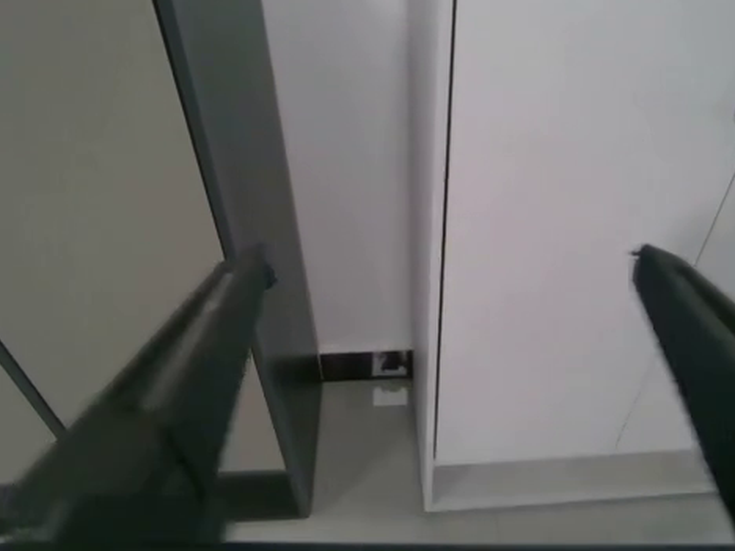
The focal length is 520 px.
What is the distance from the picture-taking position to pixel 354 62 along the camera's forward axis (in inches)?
16.51

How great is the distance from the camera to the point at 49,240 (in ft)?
0.999

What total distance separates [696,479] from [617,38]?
46.1 cm

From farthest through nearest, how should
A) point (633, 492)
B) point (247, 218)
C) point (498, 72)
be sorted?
point (633, 492)
point (247, 218)
point (498, 72)

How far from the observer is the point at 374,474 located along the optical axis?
55.0cm

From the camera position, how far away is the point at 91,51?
245mm

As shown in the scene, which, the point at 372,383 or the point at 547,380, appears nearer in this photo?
the point at 547,380

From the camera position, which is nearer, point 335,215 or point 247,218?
point 247,218

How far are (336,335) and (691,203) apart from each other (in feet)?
1.347

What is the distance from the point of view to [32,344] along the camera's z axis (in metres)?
0.351

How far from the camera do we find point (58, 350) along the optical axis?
354 millimetres

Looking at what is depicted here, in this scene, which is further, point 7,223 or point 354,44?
point 354,44

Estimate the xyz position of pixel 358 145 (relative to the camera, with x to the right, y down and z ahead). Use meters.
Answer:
(-0.007, -0.117, 0.461)

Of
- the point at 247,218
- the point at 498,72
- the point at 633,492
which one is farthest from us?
the point at 633,492

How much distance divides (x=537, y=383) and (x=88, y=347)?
31.4cm

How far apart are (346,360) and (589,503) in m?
0.313

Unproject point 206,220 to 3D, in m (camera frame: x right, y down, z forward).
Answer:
(-0.089, -0.031, 0.294)

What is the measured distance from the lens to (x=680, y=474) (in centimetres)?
48.7

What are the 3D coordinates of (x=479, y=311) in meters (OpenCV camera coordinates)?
(0.074, 0.023, 0.329)

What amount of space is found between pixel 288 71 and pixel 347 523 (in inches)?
16.72

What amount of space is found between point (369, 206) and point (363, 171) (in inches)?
1.45

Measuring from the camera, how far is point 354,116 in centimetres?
44.7

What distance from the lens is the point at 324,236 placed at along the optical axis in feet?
1.712
